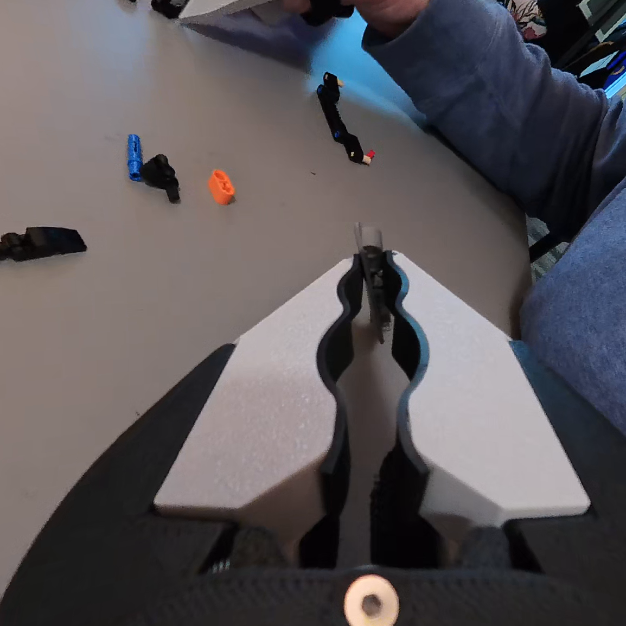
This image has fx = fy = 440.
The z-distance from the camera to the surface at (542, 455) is 6.6 cm.
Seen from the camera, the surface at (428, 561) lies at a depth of 17.3 cm.
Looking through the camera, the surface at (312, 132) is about 29.8 cm away.
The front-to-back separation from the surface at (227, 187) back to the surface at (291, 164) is 5.0 cm.
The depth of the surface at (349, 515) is 16.8 cm.
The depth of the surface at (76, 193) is 18.3 cm.
